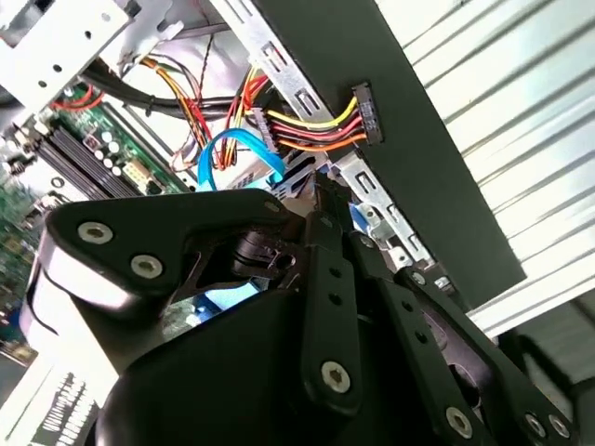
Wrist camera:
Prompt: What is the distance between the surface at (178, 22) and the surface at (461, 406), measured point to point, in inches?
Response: Around 10.0 in.

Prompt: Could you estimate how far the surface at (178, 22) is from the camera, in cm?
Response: 23.4 cm from the camera.

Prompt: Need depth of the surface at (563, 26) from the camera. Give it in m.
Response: Looks like 0.301 m.

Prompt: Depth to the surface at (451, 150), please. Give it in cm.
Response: Looks like 16.5 cm.

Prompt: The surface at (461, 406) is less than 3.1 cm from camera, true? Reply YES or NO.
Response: NO

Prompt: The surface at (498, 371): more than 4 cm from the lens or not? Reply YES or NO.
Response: YES

